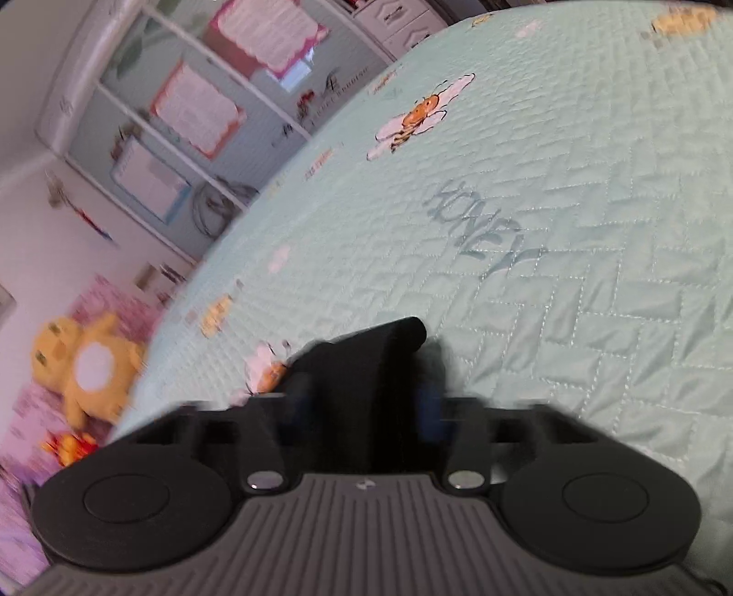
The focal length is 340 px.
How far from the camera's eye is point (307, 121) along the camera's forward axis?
6.064ft

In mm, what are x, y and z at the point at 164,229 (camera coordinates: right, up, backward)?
(-1476, 512, -2110)

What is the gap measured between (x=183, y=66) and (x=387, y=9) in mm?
1264

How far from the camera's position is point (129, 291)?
187.3 centimetres

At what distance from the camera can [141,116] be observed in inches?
62.51

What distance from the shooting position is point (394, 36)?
1565mm

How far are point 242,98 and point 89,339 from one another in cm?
157.3

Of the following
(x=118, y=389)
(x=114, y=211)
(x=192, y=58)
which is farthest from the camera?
(x=114, y=211)

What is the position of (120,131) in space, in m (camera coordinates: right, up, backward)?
(-1.644, 1.126, -1.602)

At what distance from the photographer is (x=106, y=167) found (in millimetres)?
1721

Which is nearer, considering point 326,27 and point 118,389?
point 118,389

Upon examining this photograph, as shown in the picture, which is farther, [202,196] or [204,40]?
[202,196]

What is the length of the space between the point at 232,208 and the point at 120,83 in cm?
125.3

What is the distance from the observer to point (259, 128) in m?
1.825

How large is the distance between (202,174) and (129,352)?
127.1cm

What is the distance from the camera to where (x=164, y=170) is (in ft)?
6.093

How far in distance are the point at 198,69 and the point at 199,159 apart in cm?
60.2

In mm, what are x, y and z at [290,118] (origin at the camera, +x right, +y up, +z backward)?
(-472, 1106, -1823)

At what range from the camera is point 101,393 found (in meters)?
1.033

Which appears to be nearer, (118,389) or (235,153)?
(118,389)

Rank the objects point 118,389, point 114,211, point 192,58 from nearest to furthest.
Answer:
point 118,389
point 192,58
point 114,211

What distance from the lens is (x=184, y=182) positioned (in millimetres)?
1941

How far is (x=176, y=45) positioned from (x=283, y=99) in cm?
81.6
